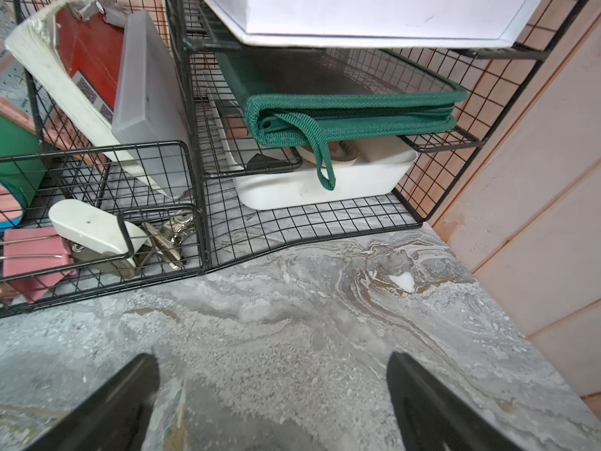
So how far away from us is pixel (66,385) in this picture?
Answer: I'd estimate 5.6 in.
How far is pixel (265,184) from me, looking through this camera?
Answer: About 8.7 in.
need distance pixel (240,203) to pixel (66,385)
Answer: It comes to 7.2 in.
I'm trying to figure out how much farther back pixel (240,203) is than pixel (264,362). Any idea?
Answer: Roughly 3.7 in farther from the camera.
